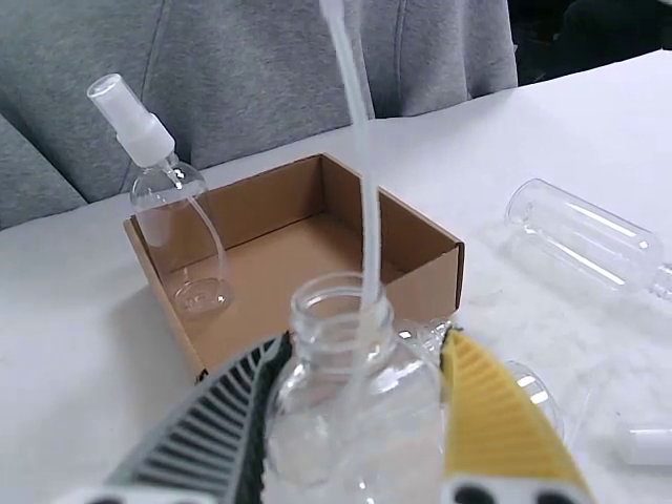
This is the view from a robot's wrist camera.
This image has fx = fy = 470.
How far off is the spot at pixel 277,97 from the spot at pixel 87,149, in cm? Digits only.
19.7
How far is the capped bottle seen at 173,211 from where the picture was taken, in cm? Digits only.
29.1
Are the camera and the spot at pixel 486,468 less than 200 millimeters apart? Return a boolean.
True
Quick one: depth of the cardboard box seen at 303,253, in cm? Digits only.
38.4
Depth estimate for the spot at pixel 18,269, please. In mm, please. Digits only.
421
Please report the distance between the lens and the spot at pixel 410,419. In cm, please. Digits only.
11.4
